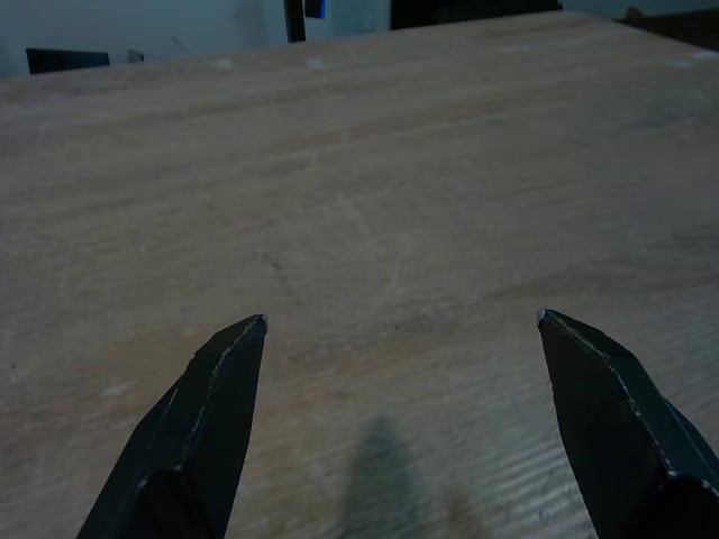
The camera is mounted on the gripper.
[request] Report the point-to-point distance between the spot at (166, 273) and the spot at (489, 261). [centimeters] Round it. Leave out the unit.
[reply] 15
[request] Please report the distance between the lens and the spot at (242, 133). [centimeters] Round it. Leave out the unit.
[reply] 33
[request] Verify: the spot at (258, 81) has smaller depth from the camera than the spot at (391, 284).
[reply] no
[request] Does the camera see the spot at (489, 261) at a greater distance than the spot at (29, 372)?
[reply] yes
